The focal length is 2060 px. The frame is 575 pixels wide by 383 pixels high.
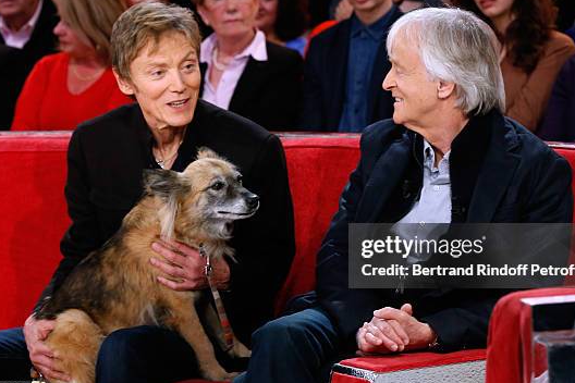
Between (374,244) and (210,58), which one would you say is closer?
(374,244)

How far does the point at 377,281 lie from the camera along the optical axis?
565 cm

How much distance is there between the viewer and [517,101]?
8353 millimetres

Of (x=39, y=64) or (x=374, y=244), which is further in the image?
(x=39, y=64)

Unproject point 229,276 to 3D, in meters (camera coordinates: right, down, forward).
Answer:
(-0.17, 0.25, 6.00)

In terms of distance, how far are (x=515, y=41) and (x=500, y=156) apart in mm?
3117

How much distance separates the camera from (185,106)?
611 centimetres

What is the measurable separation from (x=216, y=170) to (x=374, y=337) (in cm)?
92

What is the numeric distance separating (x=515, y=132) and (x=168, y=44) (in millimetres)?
1151

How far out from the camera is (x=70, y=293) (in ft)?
19.9

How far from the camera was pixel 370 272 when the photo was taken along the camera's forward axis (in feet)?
18.6

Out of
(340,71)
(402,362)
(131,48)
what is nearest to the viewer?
(402,362)

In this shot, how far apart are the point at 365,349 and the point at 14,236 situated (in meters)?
2.03

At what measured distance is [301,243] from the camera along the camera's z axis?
673 centimetres

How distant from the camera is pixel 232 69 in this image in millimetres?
9519

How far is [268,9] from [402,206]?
16.5ft

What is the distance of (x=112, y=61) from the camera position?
630cm

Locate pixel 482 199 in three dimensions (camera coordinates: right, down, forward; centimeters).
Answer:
(51, 2, 534)

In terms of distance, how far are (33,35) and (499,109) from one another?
6082 mm

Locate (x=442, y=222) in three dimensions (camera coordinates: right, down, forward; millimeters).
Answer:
(420, 84, 5568)

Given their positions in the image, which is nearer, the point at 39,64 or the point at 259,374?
the point at 259,374

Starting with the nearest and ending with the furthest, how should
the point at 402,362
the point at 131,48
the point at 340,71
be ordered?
the point at 402,362 → the point at 131,48 → the point at 340,71

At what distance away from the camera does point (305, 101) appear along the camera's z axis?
9.16m
